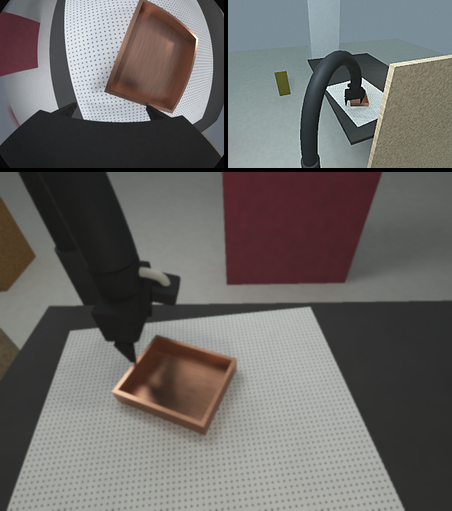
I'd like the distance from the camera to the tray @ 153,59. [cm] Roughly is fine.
13
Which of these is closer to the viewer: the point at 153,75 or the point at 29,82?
point at 153,75
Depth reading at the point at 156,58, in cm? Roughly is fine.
13
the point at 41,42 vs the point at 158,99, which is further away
point at 41,42
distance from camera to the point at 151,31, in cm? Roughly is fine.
11
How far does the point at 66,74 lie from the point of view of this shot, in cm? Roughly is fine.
14
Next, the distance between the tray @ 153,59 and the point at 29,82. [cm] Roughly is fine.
194
